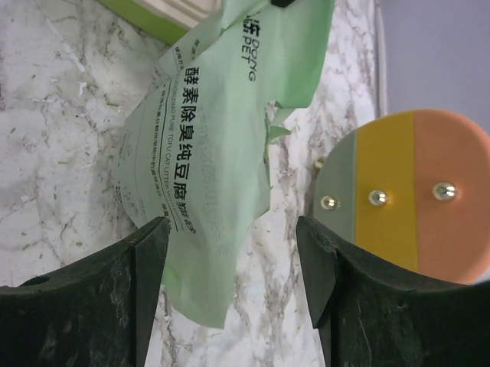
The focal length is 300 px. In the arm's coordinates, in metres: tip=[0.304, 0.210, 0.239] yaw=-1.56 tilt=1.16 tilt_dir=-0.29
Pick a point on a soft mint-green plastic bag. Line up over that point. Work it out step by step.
Soft mint-green plastic bag: pixel (191, 162)
Where the gripper would land: (122, 232)
Gap right in the image: about 0.002 m
Gap up in the image: about 0.043 m
Image right, in the arm's axes = (cos(yaw), sin(yaw)) = (cos(-1.56), sin(-1.56)) = (0.011, -1.000)
Image up, in the arm's axes = (-sin(yaw), cos(yaw)) = (1.000, 0.011)
Move = gap right * image right + gap up * image up = 0.002 * (0.011, -1.000) + 0.043 * (1.000, 0.011) = (0.043, -0.002) m
New position = tip + move = (0.304, 0.210) + (0.043, -0.002) = (0.347, 0.208) m
Length of the move = sqrt(0.043^2 + (-0.002)^2) = 0.043 m
Lined up already (within 0.02 m)? 0.043 >= 0.02, so no
